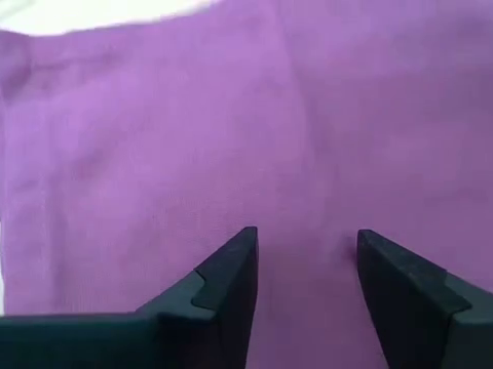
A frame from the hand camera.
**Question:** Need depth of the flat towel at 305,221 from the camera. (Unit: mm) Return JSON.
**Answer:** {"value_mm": 120}

